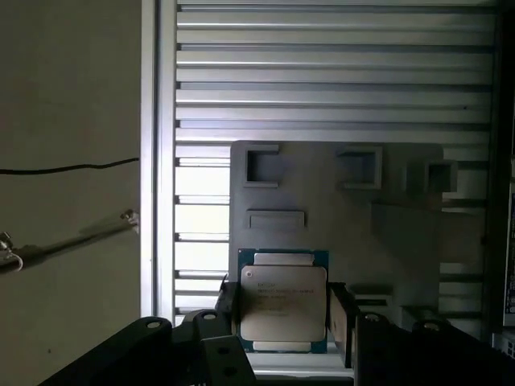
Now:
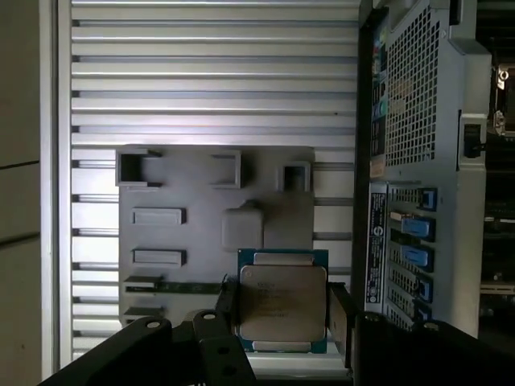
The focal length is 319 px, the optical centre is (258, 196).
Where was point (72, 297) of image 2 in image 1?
[174, 307]
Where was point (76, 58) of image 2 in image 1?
[182, 46]
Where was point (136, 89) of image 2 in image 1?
[248, 80]
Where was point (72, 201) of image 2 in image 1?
[175, 203]
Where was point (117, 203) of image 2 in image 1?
[227, 205]
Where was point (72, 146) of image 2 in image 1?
[175, 142]
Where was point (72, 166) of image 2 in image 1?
[176, 165]
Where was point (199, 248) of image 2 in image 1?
hidden
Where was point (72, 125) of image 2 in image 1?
[175, 119]
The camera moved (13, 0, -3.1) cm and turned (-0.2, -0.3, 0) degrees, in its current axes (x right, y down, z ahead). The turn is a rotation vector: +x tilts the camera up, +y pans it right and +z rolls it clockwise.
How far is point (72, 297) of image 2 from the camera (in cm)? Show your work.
Same point in image 1: (174, 307)
Lens distortion: small
Corrected for the turn = (174, 307) rotated by (0.2, 0.3, 0) degrees = (176, 306)
Disparity in x = 176 − 72 = 104 px
Pixels from centre = 176 − 258 = -82 px
Depth = (focal length × move right − pixels from centre × move ahead) / disparity = (319 × 13 − (-82) × (-3.1)) / 104 = (4147 − 254.2) / 104 = 3892.8 / 104 = 37.4 cm
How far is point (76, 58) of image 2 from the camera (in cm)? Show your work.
Same point in image 1: (182, 46)
Lens distortion: small
Corrected for the turn = (182, 46) rotated by (0.2, 0.3, 0) degrees = (184, 45)
Disparity in x = 184 − 76 = 108 px
Pixels from centre = 184 − 258 = -74 px
Depth = (focal length × move right − pixels from centre × move ahead) / disparity = (319 × 13 − (-74) × (-3.1)) / 108 = (4147 − 229.4) / 108 = 3917.6 / 108 = 36.3 cm
